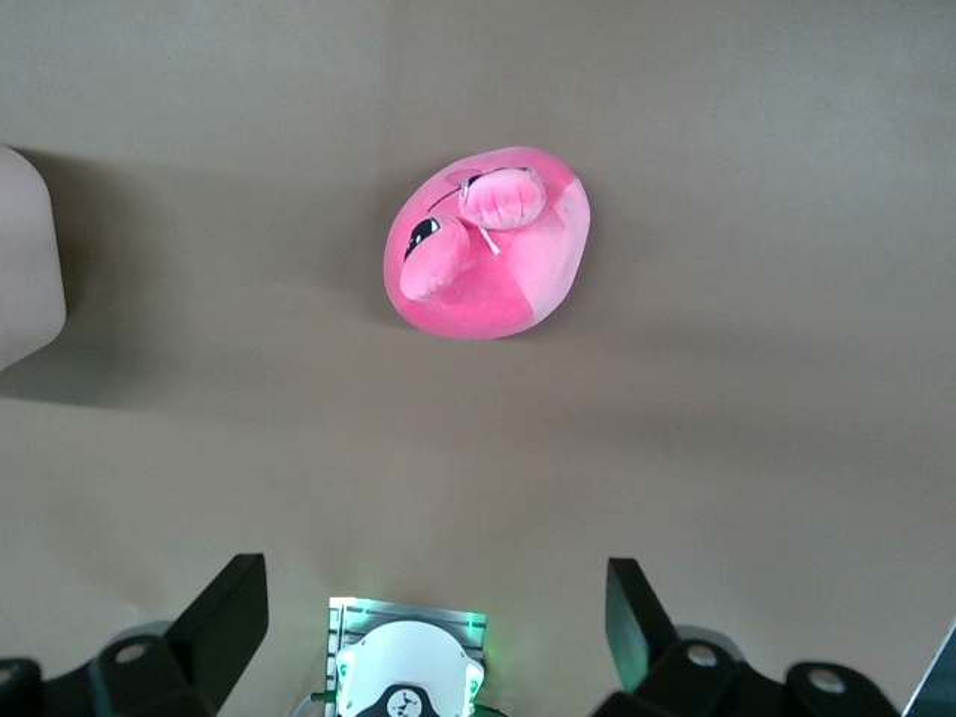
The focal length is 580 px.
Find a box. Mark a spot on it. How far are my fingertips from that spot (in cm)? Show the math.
Where the fingertips would meet: at (443, 571), depth ≈ 16.4 cm
Box: at (27, 254), depth ≈ 51.1 cm
Forward = object depth - fingertip depth = 51.1 - 16.4 = 34.7 cm
Right of the fingertips ≈ -39.5 cm
Down from the fingertips ≈ -15.5 cm
Distance = sqrt(forward^2 + right^2 + down^2) = sqrt(34.7^2 + (-39.5)^2 + (-15.5)^2) = 54.8 cm
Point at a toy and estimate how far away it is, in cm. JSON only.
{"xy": [486, 247], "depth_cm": 40.4}
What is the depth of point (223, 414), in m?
0.627
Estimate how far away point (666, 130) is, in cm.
52.5
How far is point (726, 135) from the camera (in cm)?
52.5
